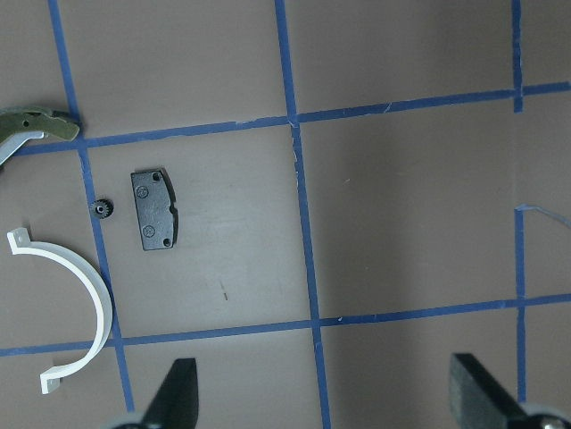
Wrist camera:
Left or right of the claw is the small black toothed bearing gear near x=102, y=207? Left
Along the approach direction, how far must the gripper still advance to reach the small black toothed bearing gear near x=102, y=207? About 309 mm
